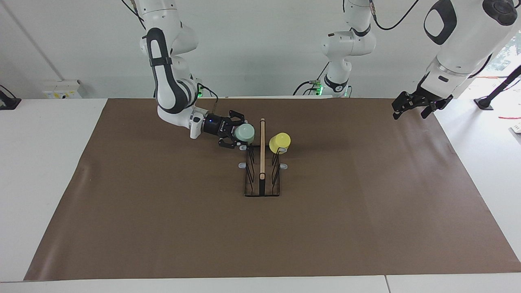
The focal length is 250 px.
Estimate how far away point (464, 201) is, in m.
0.949
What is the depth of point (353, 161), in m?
1.035
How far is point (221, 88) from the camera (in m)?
2.007
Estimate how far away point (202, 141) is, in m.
1.080
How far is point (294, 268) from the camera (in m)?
0.795
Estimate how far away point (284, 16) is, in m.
1.548
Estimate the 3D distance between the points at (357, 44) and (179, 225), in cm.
105.1
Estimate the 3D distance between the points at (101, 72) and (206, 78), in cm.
75.1
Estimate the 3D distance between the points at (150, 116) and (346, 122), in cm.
90.4
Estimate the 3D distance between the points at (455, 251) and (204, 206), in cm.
87.5
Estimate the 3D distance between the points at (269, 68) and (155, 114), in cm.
98.9
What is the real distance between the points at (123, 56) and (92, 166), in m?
1.048
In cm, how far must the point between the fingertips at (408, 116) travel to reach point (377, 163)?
29.9
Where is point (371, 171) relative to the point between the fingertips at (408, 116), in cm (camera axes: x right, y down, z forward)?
-1.3, 19.6, 22.9
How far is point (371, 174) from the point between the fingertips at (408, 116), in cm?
30.2
